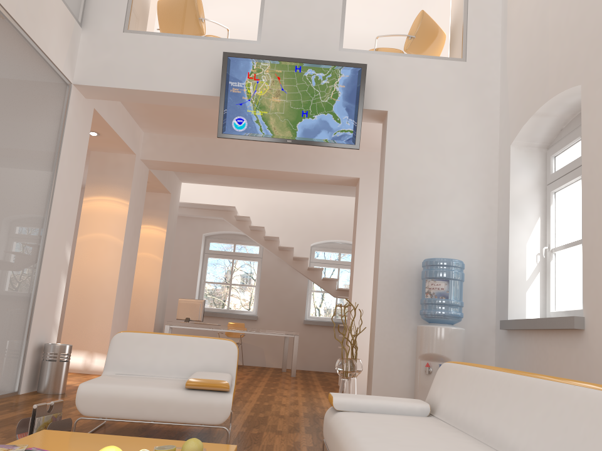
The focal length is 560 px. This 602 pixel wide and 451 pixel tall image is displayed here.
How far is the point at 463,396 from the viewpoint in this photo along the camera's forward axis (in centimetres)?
271

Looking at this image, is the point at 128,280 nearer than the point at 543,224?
No

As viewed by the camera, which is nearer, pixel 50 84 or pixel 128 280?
pixel 50 84

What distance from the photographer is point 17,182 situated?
4.71m

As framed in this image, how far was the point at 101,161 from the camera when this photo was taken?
7753mm

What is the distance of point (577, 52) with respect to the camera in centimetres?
399

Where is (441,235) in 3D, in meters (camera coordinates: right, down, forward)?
(1.34, 0.10, 5.32)

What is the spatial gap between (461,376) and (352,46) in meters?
3.89

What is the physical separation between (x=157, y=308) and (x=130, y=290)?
1670 mm

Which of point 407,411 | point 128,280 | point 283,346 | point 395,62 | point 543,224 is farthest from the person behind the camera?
point 283,346

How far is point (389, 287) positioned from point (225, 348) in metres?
1.85

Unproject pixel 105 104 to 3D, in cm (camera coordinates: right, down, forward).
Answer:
(-227, -141, 649)

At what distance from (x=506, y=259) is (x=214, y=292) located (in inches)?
377

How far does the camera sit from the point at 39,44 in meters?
4.85

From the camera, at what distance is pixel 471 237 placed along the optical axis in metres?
5.32

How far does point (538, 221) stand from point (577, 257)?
467 mm

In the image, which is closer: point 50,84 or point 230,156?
point 50,84

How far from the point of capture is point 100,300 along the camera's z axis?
24.3 ft

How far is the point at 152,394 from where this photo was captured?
3.31 meters

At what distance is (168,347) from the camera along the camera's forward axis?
3.98 metres

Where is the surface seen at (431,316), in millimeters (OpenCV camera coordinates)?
(1130, 783, 4787)

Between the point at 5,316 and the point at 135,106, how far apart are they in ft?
10.9

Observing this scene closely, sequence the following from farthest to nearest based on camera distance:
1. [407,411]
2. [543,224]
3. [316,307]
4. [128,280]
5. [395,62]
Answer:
[316,307] → [128,280] → [395,62] → [543,224] → [407,411]
